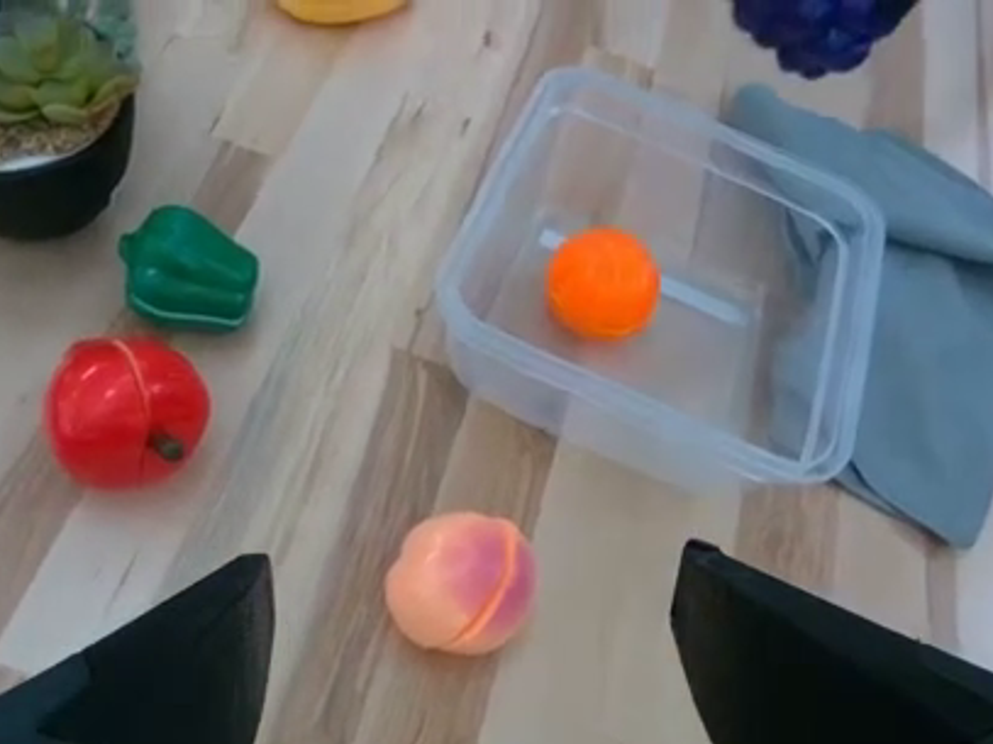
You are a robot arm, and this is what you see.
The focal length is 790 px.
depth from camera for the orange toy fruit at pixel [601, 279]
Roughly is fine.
353 millimeters.
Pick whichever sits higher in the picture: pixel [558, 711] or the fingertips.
The fingertips.
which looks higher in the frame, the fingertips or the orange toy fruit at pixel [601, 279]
The orange toy fruit at pixel [601, 279].
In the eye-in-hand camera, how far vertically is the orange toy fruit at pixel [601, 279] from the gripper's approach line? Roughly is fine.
Up by 6 millimeters.
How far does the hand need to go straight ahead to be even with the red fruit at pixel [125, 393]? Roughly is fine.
170 millimeters.
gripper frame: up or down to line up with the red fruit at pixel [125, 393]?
Down.
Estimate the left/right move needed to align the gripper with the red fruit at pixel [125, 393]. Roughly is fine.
Left by 105 millimeters.
